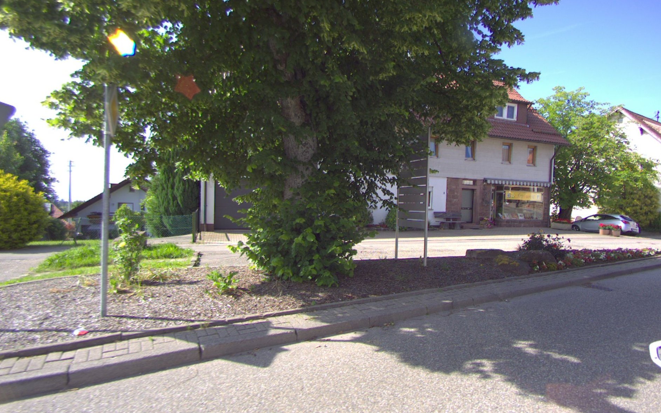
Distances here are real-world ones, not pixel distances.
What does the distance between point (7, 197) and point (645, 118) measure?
4448cm

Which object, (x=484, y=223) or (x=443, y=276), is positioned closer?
(x=443, y=276)

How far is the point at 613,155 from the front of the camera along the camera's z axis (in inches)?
935

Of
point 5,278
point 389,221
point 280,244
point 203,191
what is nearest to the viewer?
point 280,244

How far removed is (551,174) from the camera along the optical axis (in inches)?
975

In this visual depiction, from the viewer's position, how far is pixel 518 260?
7.42 metres

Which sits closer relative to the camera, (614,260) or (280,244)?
(280,244)

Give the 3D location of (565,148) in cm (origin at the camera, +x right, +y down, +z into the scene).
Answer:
(1664, -394, 2432)

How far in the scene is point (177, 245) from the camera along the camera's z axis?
10.6 metres

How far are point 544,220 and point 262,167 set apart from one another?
926 inches

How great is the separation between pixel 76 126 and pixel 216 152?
1981mm

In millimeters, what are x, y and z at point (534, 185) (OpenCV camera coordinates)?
(13988, -1371, 23541)

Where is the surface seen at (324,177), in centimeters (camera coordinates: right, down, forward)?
(-11, -52, 645)

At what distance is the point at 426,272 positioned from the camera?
6.44 m

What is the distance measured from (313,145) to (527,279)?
476cm

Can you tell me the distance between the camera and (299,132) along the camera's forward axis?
5.01 meters

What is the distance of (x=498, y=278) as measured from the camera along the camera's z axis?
644cm

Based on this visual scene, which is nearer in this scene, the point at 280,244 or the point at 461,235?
the point at 280,244

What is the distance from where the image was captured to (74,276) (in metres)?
6.54

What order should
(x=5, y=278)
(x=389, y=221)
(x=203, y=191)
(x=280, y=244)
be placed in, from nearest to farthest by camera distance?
(x=280, y=244), (x=5, y=278), (x=203, y=191), (x=389, y=221)

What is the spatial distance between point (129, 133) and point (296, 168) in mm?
2760

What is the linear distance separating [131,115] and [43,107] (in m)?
1.05

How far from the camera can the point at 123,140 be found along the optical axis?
5114 millimetres
